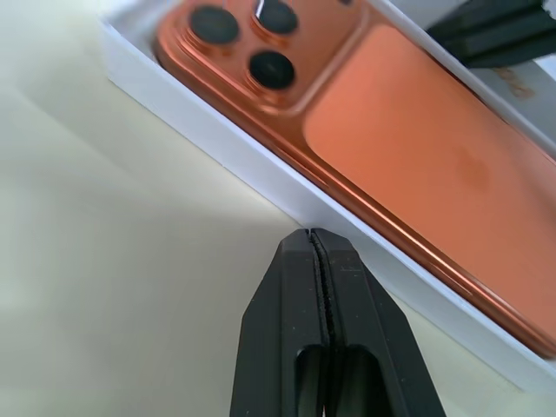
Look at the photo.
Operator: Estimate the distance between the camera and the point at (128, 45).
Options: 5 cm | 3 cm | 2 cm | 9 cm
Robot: 9 cm
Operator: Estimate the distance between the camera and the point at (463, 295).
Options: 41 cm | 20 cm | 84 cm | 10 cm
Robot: 10 cm
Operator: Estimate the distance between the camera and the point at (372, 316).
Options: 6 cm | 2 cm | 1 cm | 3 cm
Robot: 6 cm
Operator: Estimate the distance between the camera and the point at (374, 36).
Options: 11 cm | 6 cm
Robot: 11 cm
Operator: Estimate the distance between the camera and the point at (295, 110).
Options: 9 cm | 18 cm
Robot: 9 cm
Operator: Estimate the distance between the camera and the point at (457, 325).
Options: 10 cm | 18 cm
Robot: 10 cm
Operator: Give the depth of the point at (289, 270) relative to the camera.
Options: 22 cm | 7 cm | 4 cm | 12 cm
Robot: 7 cm
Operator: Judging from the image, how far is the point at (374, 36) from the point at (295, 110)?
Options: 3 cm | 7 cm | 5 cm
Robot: 5 cm
